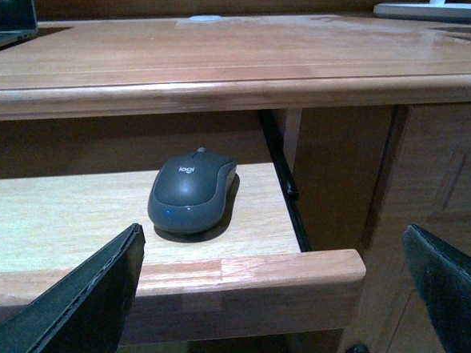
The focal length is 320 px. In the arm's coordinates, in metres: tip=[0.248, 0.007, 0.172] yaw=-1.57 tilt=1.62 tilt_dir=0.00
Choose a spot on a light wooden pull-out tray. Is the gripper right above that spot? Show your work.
Light wooden pull-out tray: at (61, 218)
Going straight down, the gripper lands at: (269, 260)
Error right in the image ≈ -0.147 m
Error up in the image ≈ 0.112 m
Image right, in the arm's axes = (cos(yaw), sin(yaw)) = (cos(-1.57), sin(-1.57)) = (0.001, -1.000)
Image up, in the arm's axes = (-sin(yaw), cos(yaw)) = (1.000, 0.001)
Move = error right × image right + error up × image up = -0.147 × (0.001, -1.000) + 0.112 × (1.000, 0.001) = (0.112, 0.147) m
New position = tip + move = (0.248, 0.007) + (0.112, 0.147) = (0.360, 0.154) m
Distance to move = √(0.112² + 0.147²) = 0.185 m
Lined up (within 0.02 m)? 0.185 ≥ 0.02, so no
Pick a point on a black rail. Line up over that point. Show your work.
Black rail: at (278, 162)
Going straight down, the gripper lands at: (269, 260)
Error right in the image ≈ 0.021 m
Error up in the image ≈ 0.185 m
Image right, in the arm's axes = (cos(yaw), sin(yaw)) = (cos(-1.57), sin(-1.57)) = (0.001, -1.000)
Image up, in the arm's axes = (-sin(yaw), cos(yaw)) = (1.000, 0.001)
Move = error right × image right + error up × image up = 0.021 × (0.001, -1.000) + 0.185 × (1.000, 0.001) = (0.185, -0.021) m
New position = tip + move = (0.248, 0.007) + (0.185, -0.021) = (0.433, -0.014) m
Distance to move = √(0.185² + (-0.021)²) = 0.186 m
Lined up before the move (within 0.02 m)? 0.186 ≥ 0.02, so no
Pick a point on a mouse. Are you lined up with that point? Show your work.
Mouse: at (190, 194)
Going straight down, the gripper lands at: (269, 260)
Error right in the image ≈ -0.045 m
Error up in the image ≈ 0.098 m
Image right, in the arm's axes = (cos(yaw), sin(yaw)) = (cos(-1.57), sin(-1.57)) = (0.001, -1.000)
Image up, in the arm's axes = (-sin(yaw), cos(yaw)) = (1.000, 0.001)
Move = error right × image right + error up × image up = -0.045 × (0.001, -1.000) + 0.098 × (1.000, 0.001) = (0.098, 0.045) m
New position = tip + move = (0.248, 0.007) + (0.098, 0.045) = (0.346, 0.052) m
Distance to move = √(0.098² + 0.045²) = 0.108 m
Lined up (within 0.02 m)? 0.108 ≥ 0.02, so no
